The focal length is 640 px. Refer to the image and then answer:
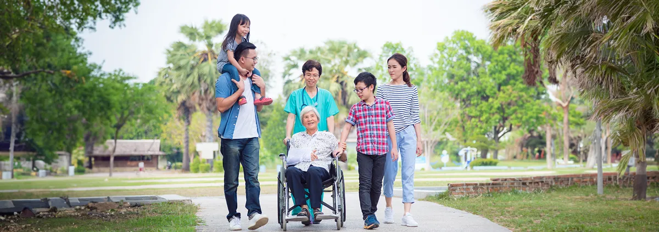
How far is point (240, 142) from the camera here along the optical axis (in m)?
5.86

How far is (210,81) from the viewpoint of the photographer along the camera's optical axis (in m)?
39.7

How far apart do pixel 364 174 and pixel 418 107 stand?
108 centimetres

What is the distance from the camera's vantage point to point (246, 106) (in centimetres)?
591

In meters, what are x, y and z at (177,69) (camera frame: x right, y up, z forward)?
(-9.81, 2.97, 41.03)

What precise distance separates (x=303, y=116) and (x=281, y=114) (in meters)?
47.3

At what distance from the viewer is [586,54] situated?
8156mm

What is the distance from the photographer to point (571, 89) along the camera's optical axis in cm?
4228

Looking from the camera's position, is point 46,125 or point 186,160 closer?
point 46,125

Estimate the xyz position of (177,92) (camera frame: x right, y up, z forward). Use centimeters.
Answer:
(-1011, 157, 4244)

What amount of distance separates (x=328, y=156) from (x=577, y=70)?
420 cm

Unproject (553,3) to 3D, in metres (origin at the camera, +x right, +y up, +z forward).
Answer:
(2.93, 1.48, 8.34)

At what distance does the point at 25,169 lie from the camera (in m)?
48.2

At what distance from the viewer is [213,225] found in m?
6.55

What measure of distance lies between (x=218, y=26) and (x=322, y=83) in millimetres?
7712

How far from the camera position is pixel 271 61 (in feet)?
161

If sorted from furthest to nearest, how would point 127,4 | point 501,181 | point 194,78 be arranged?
point 194,78 → point 127,4 → point 501,181

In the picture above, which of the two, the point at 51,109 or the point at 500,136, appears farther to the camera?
the point at 500,136

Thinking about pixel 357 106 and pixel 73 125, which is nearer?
pixel 357 106

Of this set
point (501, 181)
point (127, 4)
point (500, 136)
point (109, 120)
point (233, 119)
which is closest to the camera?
point (233, 119)

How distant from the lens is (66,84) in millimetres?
24703

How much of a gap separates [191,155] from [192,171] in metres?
16.3

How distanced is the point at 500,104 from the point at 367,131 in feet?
131
